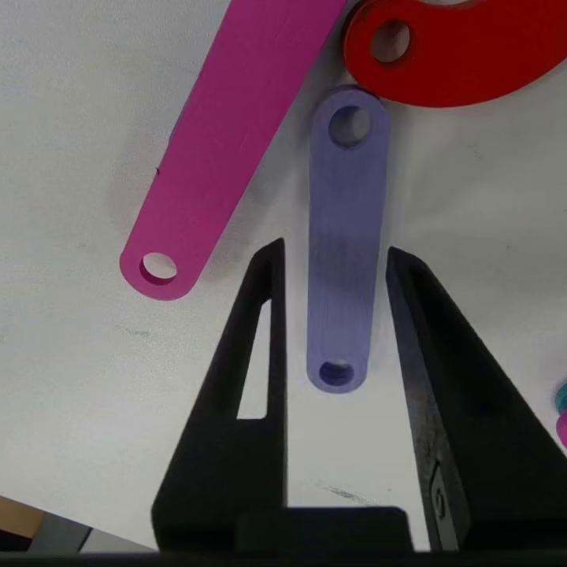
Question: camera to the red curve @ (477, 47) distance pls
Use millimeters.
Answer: It's about 104 millimeters away.

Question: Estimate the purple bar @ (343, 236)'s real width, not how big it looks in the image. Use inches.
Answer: Around 0.7 inches across.

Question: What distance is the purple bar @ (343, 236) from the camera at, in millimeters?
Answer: Close to 127 millimeters.

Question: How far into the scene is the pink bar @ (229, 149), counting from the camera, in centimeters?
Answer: It's about 11.3 centimeters away.

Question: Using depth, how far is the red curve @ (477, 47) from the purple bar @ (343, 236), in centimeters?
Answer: About 5.1 centimeters, straight-line.

